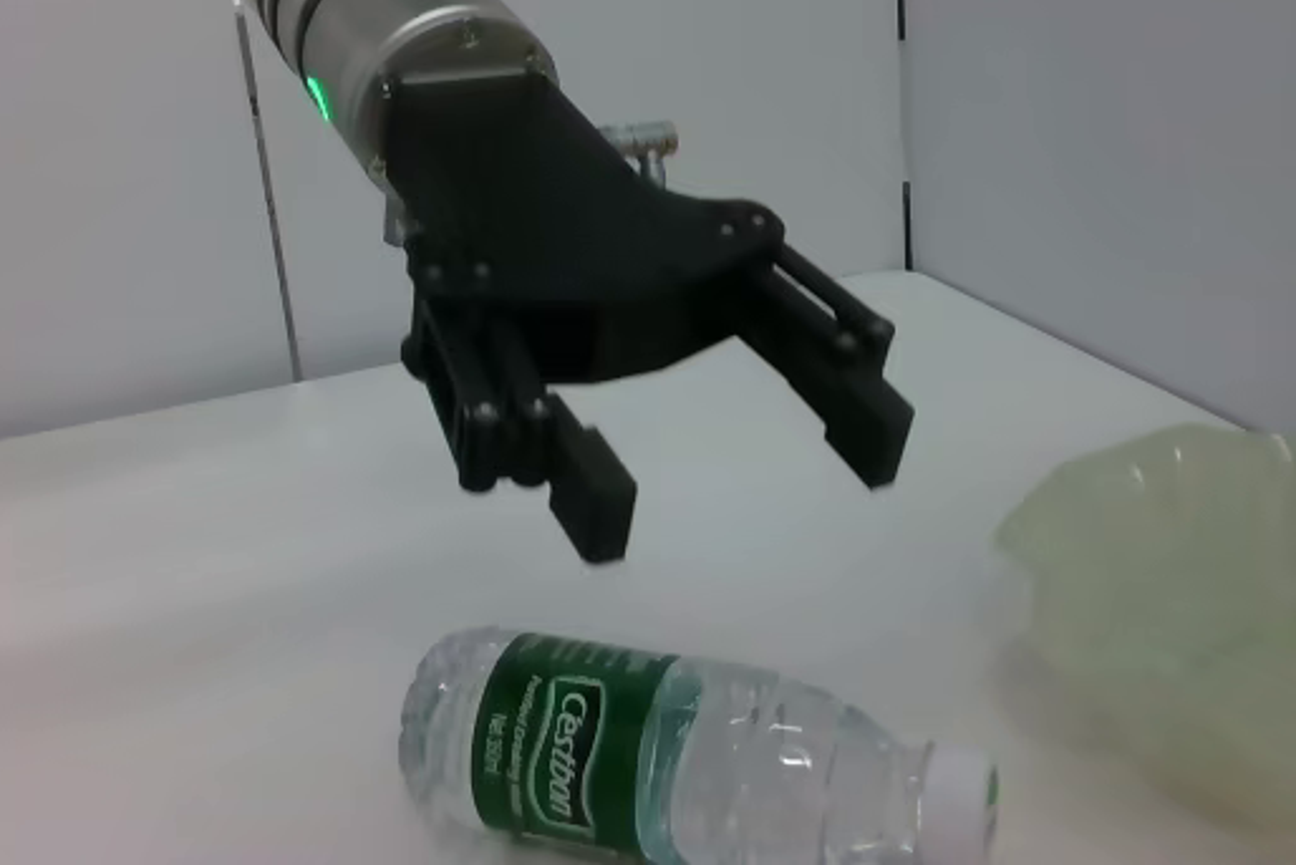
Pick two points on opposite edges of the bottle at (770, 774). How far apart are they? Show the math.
Physical span ≈ 17.9 cm
Edge pixels: (402, 719), (995, 809)
Span in the image = √((995 − 402)² + (809 − 719)²) = 600 px
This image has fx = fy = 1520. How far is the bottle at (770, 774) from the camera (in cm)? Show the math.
Depth = focal length × physical span / span in the image = 1520 × 17.9 / 600 = 45.3 cm
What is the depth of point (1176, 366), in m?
0.791
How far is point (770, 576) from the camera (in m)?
0.639
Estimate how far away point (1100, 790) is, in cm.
49.0
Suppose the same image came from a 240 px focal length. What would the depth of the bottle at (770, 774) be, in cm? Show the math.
Depth = focal length × physical span / span in the image = 240 × 17.9 / 600 = 7.2 cm
